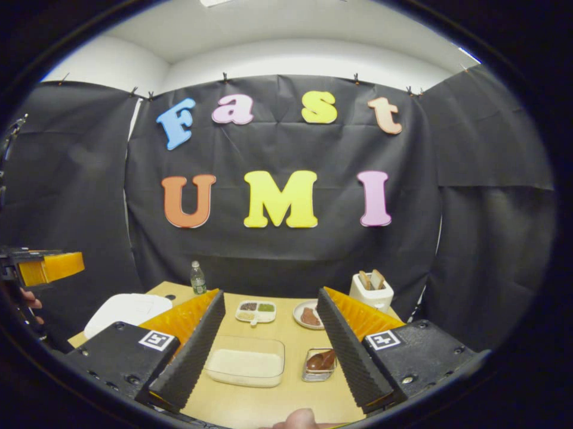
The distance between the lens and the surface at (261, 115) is 0.917 metres.
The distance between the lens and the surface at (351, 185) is 0.922 metres.
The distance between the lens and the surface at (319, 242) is 0.922 metres.
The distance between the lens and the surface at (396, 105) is 0.899 metres.
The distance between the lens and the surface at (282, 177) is 0.940 metres.
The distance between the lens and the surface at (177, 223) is 0.907 metres.
